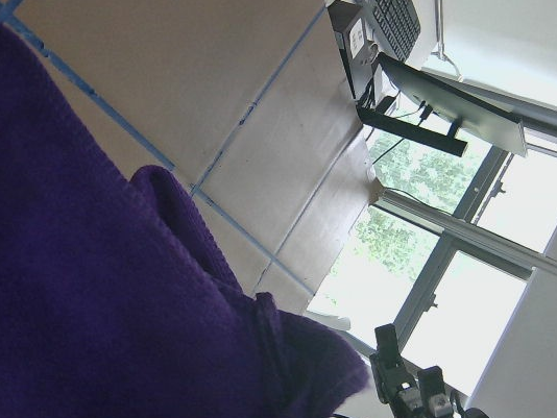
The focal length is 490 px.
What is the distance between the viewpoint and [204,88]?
701 mm

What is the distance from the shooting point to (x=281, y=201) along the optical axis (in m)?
1.05

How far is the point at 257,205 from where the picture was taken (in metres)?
0.97

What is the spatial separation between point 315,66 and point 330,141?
9.12 inches

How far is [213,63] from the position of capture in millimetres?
692

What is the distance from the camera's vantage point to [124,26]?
0.55 m

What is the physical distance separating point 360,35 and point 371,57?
11.1cm

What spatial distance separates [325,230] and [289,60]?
0.60m

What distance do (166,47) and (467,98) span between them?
630 millimetres

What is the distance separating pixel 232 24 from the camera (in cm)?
68.7

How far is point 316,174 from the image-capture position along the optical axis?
1.14 metres

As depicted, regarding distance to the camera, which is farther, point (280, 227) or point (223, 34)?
point (280, 227)

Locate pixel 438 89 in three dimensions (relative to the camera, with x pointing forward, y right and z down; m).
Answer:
(1.000, 0.327, -0.246)

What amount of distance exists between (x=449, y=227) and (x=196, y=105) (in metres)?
0.99

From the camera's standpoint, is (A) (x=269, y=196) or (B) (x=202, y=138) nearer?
(B) (x=202, y=138)

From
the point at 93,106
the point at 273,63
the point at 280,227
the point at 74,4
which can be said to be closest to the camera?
the point at 74,4

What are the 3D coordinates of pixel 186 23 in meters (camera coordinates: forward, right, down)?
(0.619, -0.119, -0.239)

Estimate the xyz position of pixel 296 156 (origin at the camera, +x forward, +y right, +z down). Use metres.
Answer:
(1.017, 0.038, -0.110)

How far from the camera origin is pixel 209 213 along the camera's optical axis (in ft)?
2.77

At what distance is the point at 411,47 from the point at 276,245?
785 mm

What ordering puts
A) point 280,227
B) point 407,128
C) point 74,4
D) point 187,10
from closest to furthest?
1. point 74,4
2. point 187,10
3. point 280,227
4. point 407,128

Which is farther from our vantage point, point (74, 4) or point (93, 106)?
point (93, 106)

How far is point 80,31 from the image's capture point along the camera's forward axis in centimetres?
50.7
